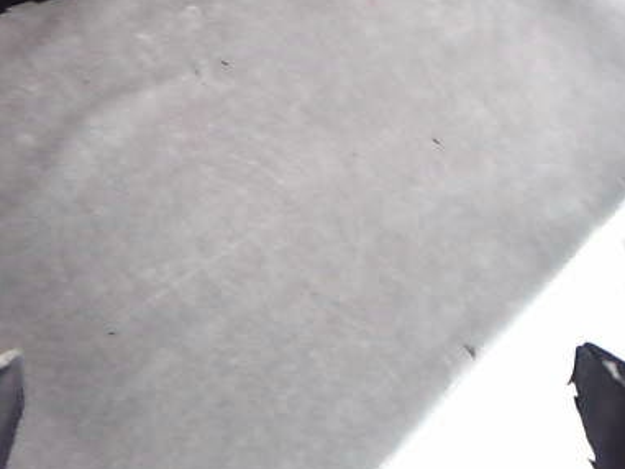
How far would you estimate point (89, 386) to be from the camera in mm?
365

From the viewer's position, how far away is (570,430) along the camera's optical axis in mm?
482

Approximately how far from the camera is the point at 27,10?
0.450m

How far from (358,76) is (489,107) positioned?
11.8 centimetres

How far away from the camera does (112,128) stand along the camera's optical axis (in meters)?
0.434

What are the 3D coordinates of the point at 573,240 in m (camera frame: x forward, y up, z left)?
(0.561, -0.004, -0.194)

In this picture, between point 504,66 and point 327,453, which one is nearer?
point 327,453

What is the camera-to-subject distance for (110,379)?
37.0cm

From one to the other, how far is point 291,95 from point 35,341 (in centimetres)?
23.9

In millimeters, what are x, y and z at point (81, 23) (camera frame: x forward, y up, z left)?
(462, 133, 146)

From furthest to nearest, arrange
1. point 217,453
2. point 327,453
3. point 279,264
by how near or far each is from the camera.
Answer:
point 279,264 > point 327,453 > point 217,453

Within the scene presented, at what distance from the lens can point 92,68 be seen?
0.450 metres

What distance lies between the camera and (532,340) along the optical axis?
0.502 metres

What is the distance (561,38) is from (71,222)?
1.608 ft

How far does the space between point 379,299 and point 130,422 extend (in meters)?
0.167

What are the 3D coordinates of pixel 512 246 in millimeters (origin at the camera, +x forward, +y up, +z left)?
(530, -8, -141)

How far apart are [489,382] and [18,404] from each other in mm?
387

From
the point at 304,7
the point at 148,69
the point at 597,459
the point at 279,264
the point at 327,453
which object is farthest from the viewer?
the point at 304,7

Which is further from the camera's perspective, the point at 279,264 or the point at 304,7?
the point at 304,7

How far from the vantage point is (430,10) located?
621 millimetres

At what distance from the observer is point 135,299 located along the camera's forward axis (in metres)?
0.392

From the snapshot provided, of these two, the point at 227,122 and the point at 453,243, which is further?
the point at 453,243

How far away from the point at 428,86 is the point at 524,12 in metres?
0.171
